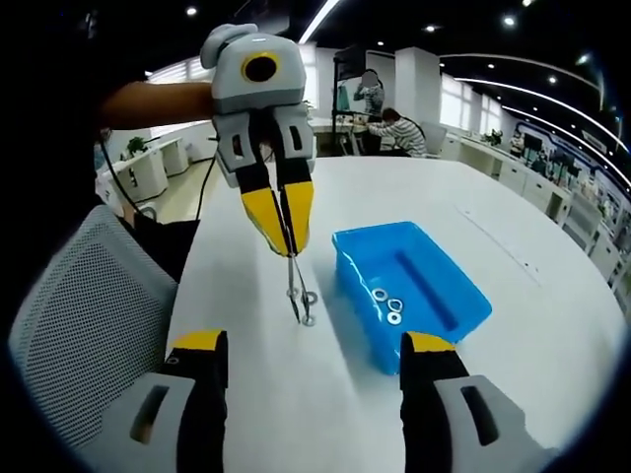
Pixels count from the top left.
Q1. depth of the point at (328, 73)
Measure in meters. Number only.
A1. 3.212

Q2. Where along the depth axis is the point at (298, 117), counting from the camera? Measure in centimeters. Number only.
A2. 15.5

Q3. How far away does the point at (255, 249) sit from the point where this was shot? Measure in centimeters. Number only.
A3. 30.5

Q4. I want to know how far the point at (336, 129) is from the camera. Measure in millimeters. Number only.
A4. 1959

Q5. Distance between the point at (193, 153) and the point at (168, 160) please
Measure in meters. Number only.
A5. 0.675

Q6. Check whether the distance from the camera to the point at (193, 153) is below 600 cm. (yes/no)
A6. Yes.

